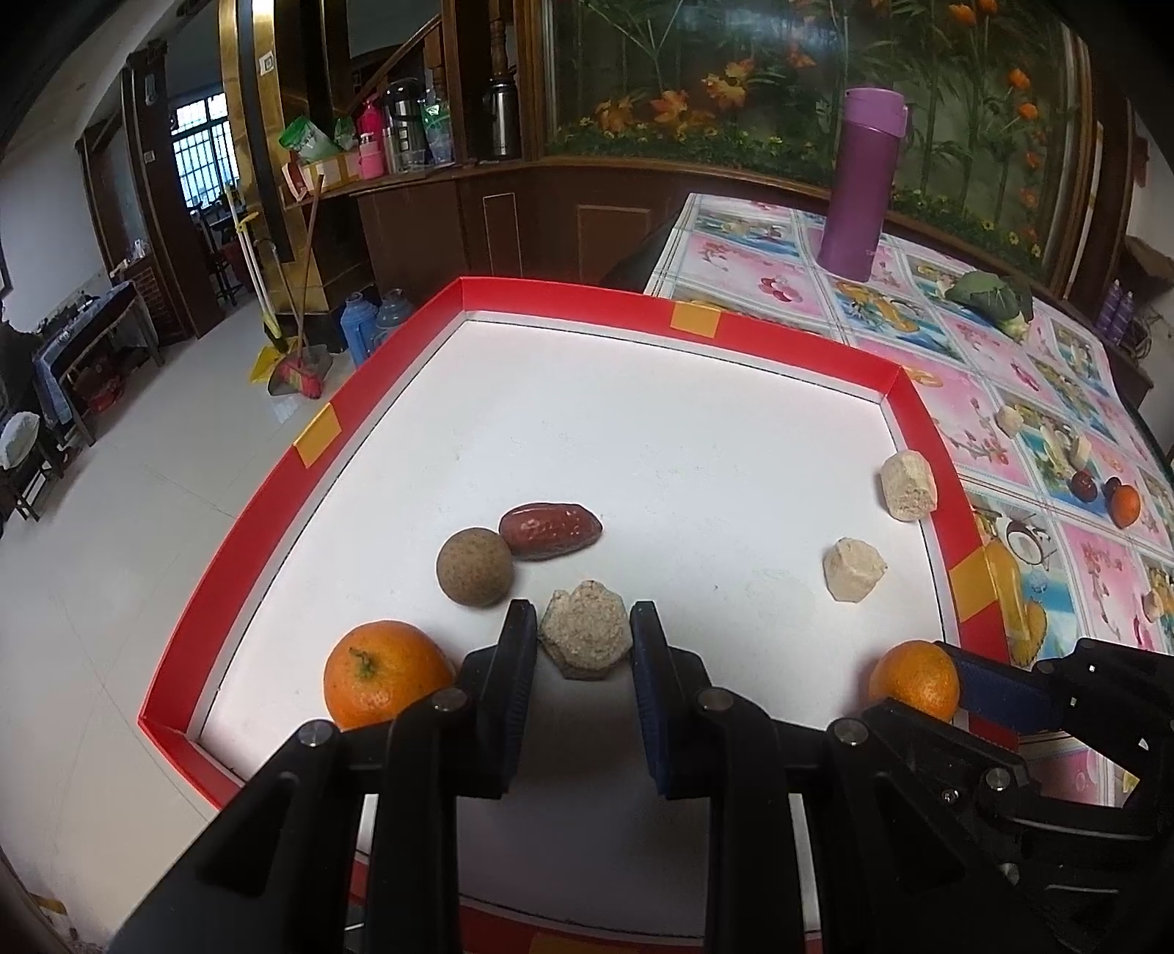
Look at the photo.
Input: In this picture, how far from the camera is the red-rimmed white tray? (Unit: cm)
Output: about 18.4 cm
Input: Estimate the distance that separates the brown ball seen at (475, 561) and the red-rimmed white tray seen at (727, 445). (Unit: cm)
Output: about 11.7 cm
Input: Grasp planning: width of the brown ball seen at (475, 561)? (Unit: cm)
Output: about 2.2 cm
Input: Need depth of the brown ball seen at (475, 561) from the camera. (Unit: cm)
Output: about 12.1 cm
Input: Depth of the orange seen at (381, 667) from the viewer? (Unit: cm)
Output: about 8.9 cm
